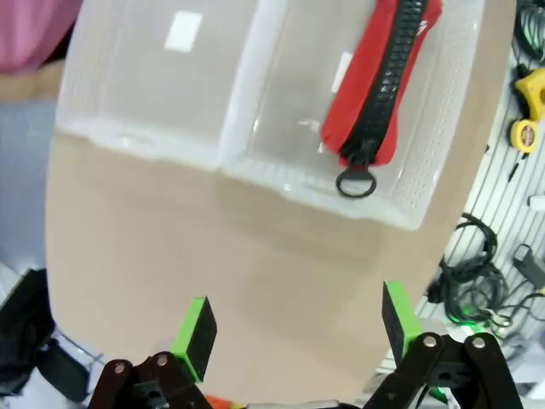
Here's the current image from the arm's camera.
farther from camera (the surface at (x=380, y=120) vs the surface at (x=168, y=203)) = The surface at (x=168, y=203).
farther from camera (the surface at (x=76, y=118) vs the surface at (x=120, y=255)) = The surface at (x=120, y=255).
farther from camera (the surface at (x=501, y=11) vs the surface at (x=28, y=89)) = The surface at (x=28, y=89).
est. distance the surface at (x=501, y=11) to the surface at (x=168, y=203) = 0.54 m.
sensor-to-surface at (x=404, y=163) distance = 0.35 m.
